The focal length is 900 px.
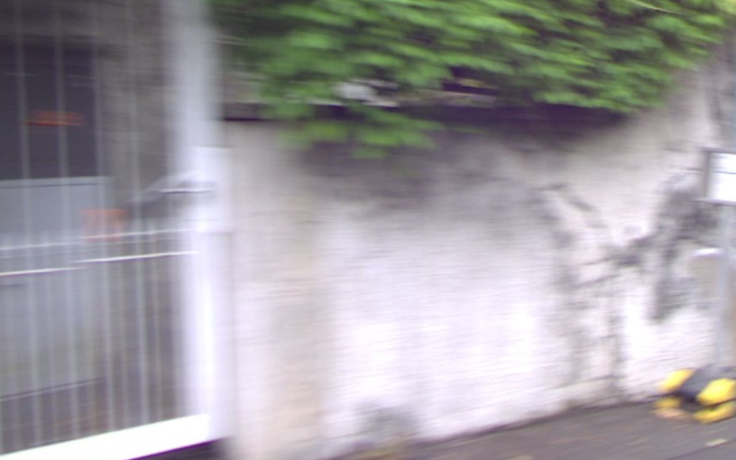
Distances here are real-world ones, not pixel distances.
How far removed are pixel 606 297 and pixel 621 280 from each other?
163 millimetres

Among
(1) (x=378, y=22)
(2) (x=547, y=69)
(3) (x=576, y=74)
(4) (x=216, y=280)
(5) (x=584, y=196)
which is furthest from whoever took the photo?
(5) (x=584, y=196)

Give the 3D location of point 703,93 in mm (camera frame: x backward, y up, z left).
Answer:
(-6005, 911, -2329)

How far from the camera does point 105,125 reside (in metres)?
5.61

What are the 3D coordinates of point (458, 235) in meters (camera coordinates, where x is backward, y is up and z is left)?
(-4.81, -0.03, -0.50)

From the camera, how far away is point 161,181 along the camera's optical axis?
3873mm

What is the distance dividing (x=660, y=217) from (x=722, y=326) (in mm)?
791

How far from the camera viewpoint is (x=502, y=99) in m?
5.16

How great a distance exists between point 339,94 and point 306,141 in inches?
15.7

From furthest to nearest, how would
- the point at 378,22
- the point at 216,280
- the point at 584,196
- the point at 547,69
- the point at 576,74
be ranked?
the point at 584,196 > the point at 576,74 > the point at 547,69 > the point at 216,280 > the point at 378,22

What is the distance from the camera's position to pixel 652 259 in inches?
226

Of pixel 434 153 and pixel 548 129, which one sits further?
pixel 548 129

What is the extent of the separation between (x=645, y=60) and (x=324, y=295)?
2375 millimetres

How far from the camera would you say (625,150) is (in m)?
5.59

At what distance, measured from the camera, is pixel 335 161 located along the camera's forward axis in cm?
433

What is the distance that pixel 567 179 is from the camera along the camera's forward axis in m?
5.29

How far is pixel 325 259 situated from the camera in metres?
4.31

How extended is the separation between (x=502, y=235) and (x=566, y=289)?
625 mm

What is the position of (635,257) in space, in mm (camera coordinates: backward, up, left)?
(-5580, -168, -1701)

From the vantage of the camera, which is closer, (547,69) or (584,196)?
(547,69)

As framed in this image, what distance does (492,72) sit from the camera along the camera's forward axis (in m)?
4.45

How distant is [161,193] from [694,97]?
12.6 feet
